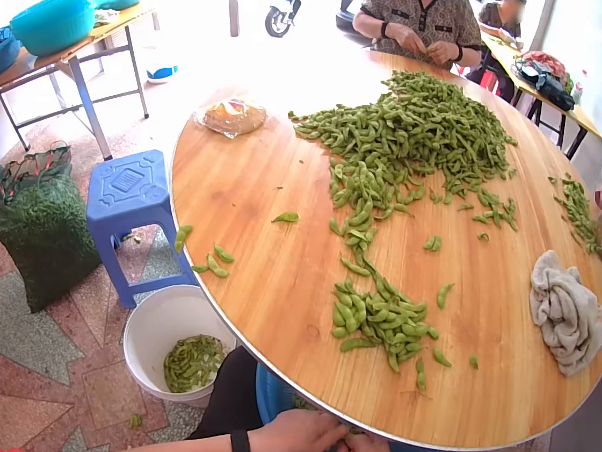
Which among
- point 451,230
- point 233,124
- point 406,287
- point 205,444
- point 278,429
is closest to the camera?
point 205,444

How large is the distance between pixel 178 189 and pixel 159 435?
0.89 metres

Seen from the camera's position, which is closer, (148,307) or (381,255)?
(381,255)

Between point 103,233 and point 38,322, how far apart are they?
65.4 centimetres

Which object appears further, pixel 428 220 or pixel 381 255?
pixel 428 220

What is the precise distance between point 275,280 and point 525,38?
274.2 centimetres

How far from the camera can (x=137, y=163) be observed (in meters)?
0.98

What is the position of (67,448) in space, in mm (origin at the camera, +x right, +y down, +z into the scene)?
(-829, 810, 765)

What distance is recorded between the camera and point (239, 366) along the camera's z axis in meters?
0.58

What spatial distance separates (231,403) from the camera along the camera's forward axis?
0.48 meters

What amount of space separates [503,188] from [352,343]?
0.54 m

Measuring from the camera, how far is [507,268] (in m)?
0.51

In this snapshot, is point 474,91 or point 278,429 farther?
point 474,91

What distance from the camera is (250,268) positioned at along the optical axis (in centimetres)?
46.1

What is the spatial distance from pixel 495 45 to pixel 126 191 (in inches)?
86.08

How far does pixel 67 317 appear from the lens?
3.519 feet

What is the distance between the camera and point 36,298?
1.01m

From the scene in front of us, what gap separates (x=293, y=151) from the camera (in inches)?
25.01

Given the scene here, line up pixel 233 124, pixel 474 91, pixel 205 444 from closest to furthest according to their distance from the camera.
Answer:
pixel 205 444 → pixel 233 124 → pixel 474 91

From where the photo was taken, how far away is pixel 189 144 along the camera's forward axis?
0.62 metres

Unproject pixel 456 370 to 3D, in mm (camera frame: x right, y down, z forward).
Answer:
(225, 194, 393)

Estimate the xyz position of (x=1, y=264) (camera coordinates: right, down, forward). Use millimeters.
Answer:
(-1536, 165, 1171)

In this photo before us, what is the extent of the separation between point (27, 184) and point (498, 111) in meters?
1.69
